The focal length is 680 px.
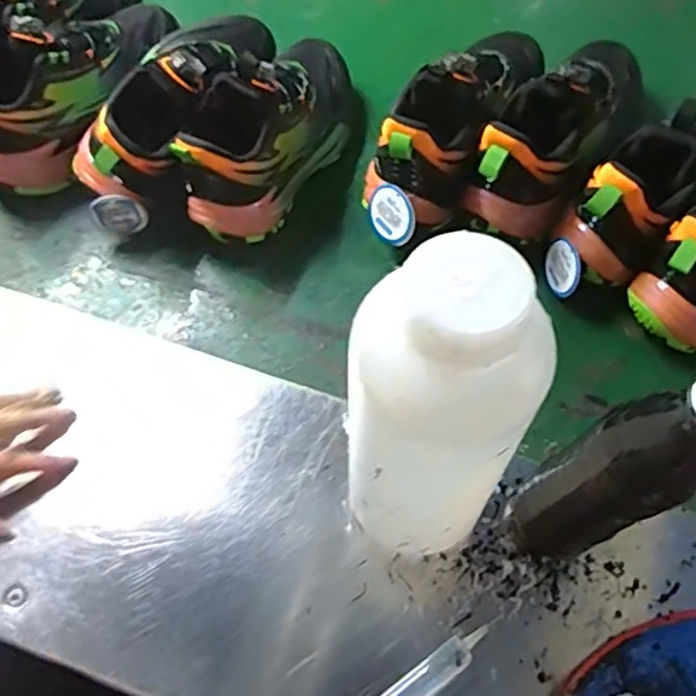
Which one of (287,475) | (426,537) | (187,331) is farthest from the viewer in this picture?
(187,331)

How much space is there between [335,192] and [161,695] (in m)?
0.463

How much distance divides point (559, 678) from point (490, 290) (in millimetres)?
284

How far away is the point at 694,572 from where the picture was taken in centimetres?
45.4

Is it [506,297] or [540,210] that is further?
[540,210]

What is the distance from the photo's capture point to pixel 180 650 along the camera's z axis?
0.429 metres

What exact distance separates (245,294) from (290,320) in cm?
4.7

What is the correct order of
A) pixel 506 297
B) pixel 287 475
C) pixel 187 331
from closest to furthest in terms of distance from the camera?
pixel 506 297 < pixel 287 475 < pixel 187 331

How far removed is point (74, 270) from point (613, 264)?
478 mm

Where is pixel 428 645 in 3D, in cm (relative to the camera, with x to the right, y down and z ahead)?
(5.2, 19.0, 42.8)

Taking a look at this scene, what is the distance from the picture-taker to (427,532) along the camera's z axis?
41.1cm

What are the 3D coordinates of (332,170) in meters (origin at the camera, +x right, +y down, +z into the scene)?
(-0.016, -0.178, 0.683)

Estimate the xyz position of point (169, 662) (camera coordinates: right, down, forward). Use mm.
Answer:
(-113, 199, 426)

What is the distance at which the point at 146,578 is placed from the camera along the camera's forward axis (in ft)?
1.486

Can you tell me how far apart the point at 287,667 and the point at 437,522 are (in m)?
0.137

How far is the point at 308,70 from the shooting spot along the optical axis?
2.141 feet

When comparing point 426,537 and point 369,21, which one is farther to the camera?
point 369,21

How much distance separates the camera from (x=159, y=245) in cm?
62.8

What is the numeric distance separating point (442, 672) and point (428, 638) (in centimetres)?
2.3

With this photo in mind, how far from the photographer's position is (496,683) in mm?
417

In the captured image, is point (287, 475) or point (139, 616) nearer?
point (139, 616)

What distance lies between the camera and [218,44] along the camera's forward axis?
2.112ft

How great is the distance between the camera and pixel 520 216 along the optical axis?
0.603 metres
